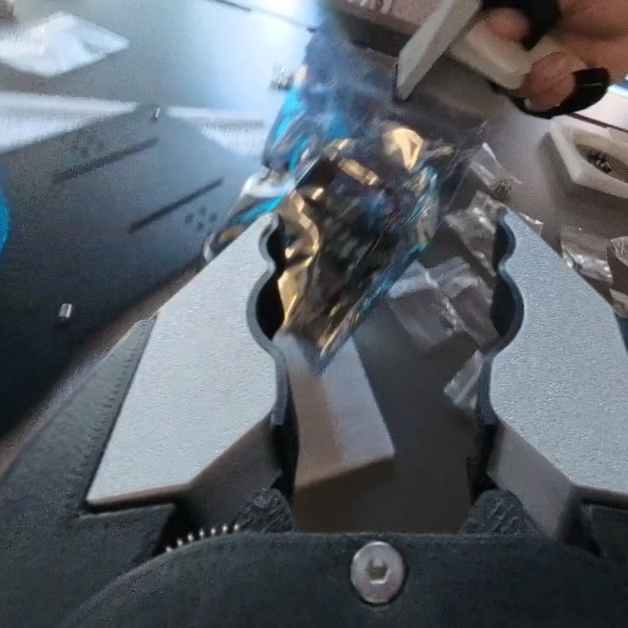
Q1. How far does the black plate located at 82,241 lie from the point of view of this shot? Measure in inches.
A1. ~9.7 in

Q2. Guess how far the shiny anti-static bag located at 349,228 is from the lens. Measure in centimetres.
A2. ~16.3 cm

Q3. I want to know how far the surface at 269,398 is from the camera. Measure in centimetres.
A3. ~8.0 cm

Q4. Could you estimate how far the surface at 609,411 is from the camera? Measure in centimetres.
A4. ~6.8 cm

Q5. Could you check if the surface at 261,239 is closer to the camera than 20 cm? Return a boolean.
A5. true

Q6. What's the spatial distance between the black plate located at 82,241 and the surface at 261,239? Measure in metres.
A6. ~0.161 m

